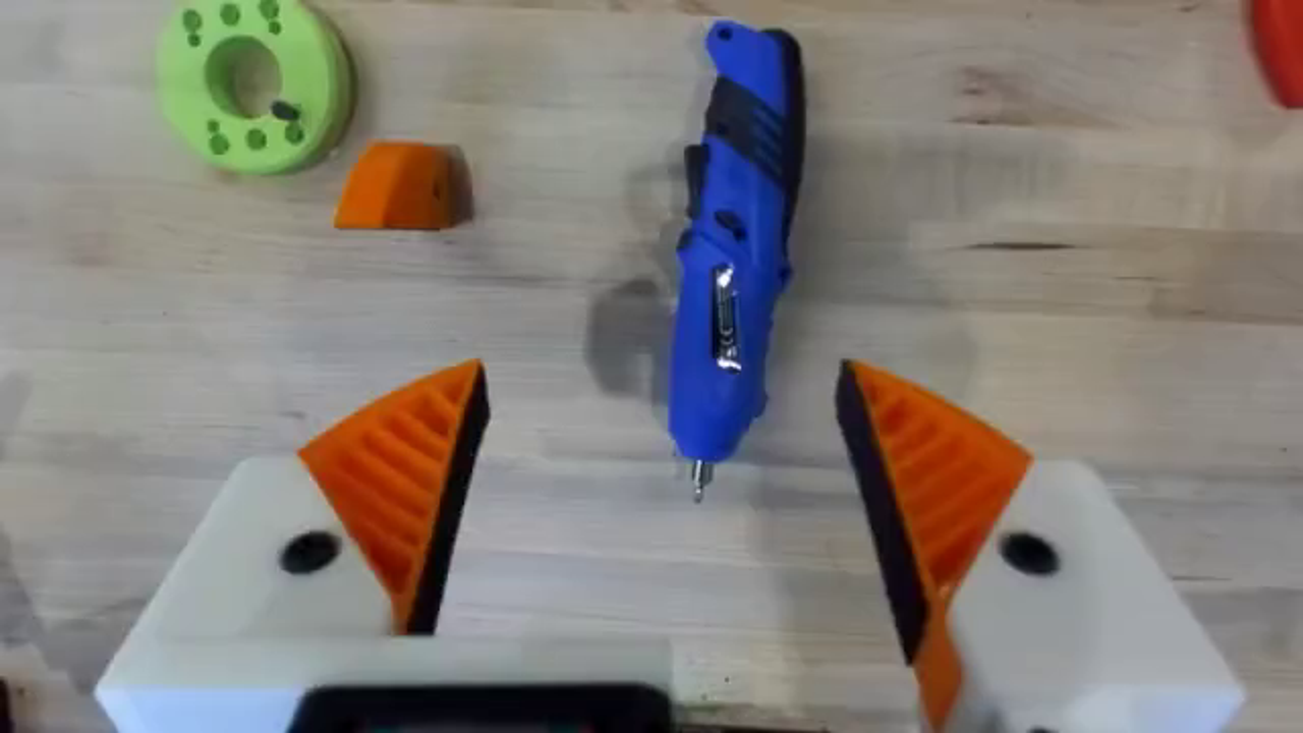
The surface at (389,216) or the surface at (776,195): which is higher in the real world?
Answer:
surface at (389,216)
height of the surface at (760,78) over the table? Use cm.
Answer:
3.6
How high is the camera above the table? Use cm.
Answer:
38.3
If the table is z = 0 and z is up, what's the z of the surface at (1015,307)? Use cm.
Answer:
0.0
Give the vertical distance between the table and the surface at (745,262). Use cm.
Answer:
4.1
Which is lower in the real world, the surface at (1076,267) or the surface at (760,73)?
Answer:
surface at (1076,267)
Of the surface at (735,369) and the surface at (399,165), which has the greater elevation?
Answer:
surface at (399,165)
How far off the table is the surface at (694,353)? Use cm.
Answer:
4.1
